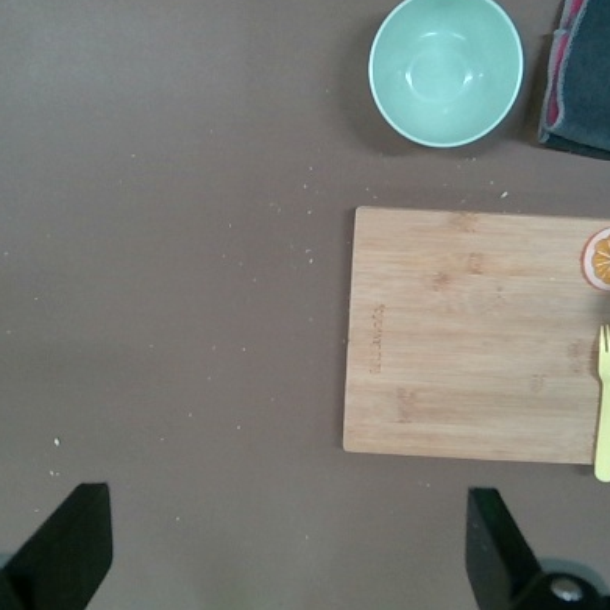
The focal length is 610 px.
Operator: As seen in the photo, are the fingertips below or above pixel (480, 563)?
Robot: The fingertips appear above pixel (480, 563) in the photo.
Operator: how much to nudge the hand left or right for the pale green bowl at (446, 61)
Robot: 10.8 cm right, roughly.
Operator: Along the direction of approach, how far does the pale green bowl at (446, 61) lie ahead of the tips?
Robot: Roughly 36.4 cm ahead of the tips.
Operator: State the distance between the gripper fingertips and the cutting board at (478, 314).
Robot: Approximately 41.4 cm.
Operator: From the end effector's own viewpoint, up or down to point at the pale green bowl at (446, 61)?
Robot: It has to go up to point at the pale green bowl at (446, 61).
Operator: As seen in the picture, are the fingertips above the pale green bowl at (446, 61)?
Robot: No.
